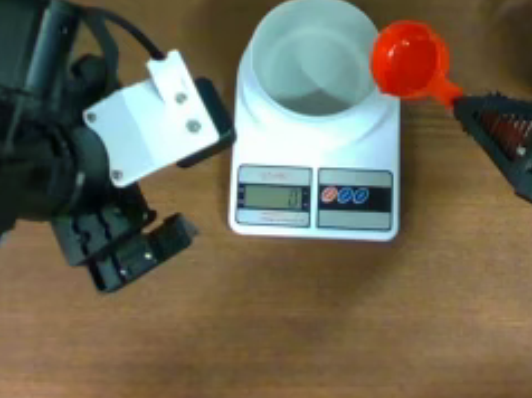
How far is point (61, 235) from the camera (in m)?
0.618
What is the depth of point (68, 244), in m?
0.615
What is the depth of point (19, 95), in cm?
49.9
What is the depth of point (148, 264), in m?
0.611
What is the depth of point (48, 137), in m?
0.559
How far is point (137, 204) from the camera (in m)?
0.595
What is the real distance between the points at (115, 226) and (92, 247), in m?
0.020
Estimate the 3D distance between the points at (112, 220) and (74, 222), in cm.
2.8
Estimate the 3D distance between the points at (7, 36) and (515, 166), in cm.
37.1
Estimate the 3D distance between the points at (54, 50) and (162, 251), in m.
0.154
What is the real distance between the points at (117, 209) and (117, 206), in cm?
0.1
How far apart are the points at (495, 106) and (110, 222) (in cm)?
29.1
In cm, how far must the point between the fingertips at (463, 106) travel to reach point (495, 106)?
2.6
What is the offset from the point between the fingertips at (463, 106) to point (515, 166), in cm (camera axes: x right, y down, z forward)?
2.7, 4.1, -3.9
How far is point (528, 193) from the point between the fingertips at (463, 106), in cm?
9.6
